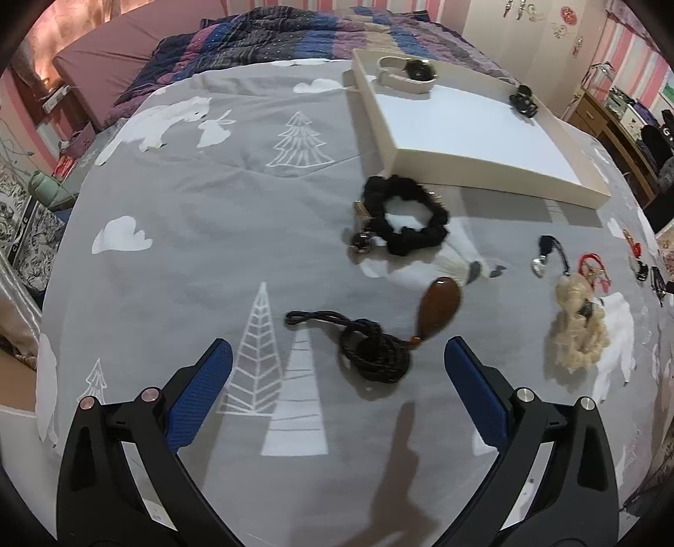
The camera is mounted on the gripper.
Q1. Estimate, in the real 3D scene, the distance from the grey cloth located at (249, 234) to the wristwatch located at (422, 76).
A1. 29.5 centimeters

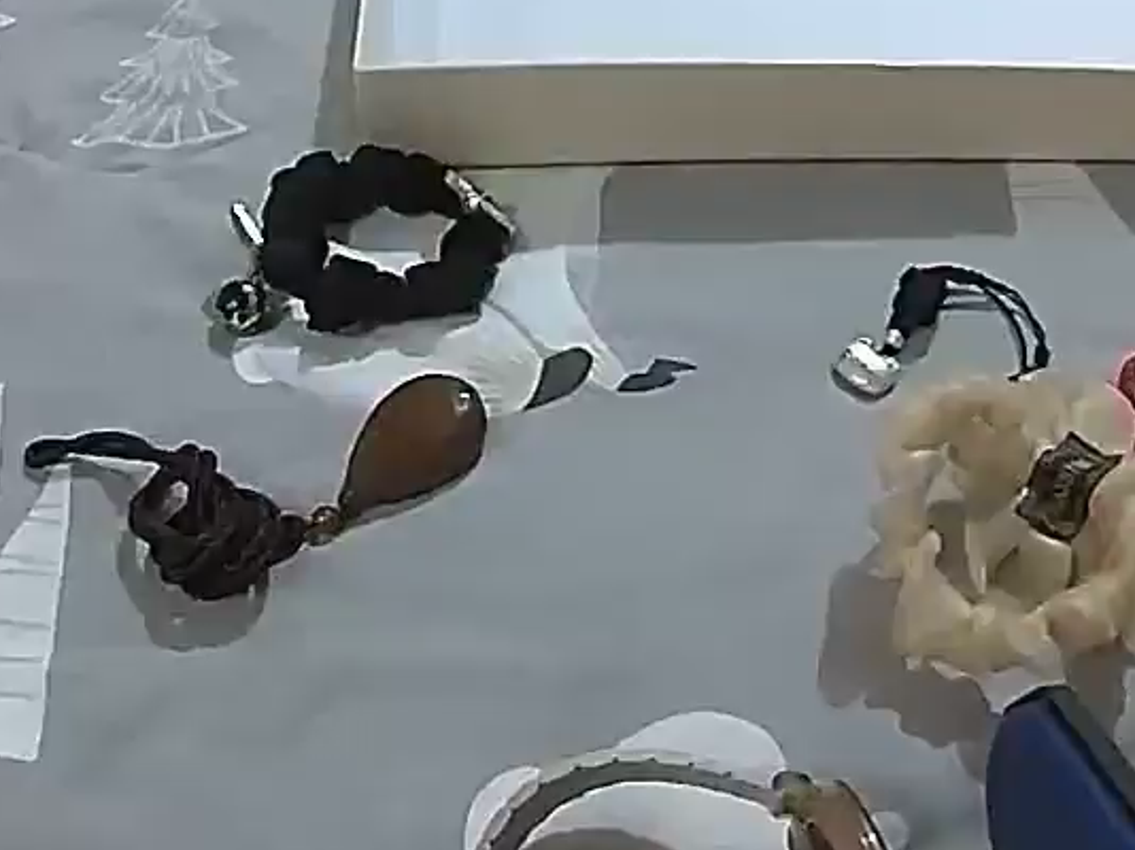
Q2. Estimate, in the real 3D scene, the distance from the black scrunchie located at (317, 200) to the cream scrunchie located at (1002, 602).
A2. 19.4 centimeters

